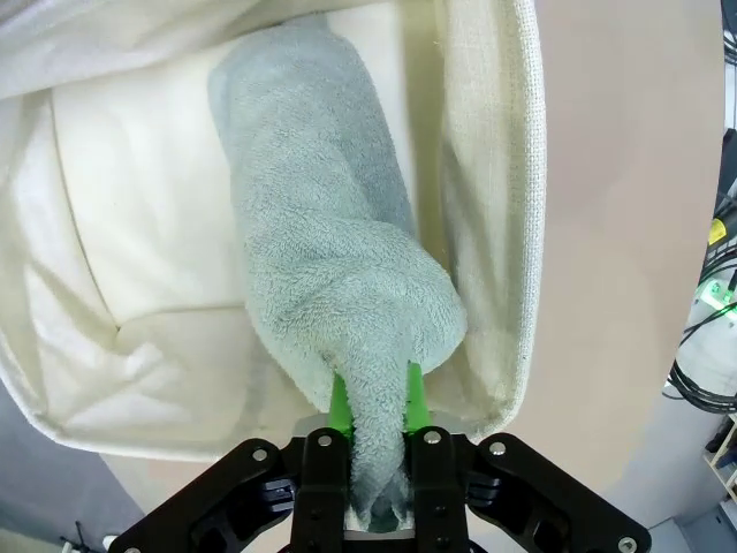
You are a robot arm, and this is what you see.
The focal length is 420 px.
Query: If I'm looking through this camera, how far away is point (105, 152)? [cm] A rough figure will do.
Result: 23
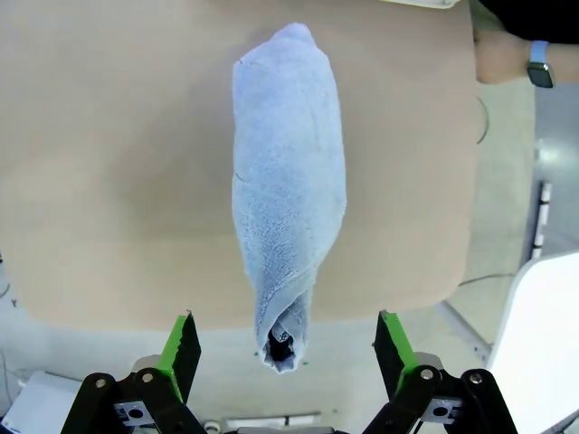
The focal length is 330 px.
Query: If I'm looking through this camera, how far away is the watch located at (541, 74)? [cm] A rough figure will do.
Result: 26
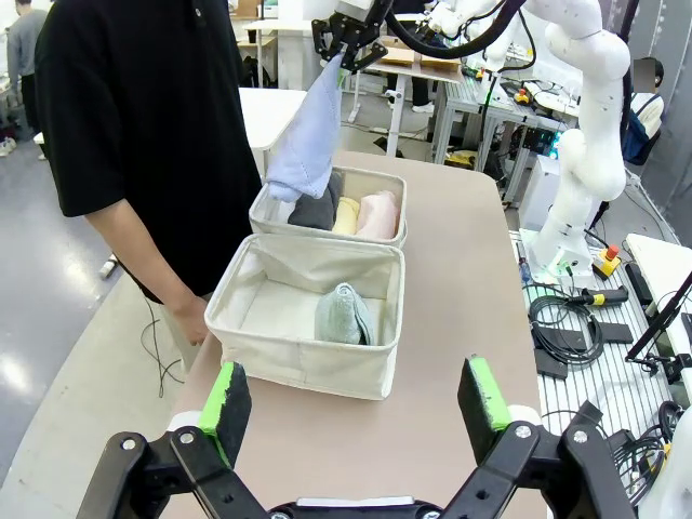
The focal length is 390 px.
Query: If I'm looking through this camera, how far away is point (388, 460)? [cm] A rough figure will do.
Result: 52
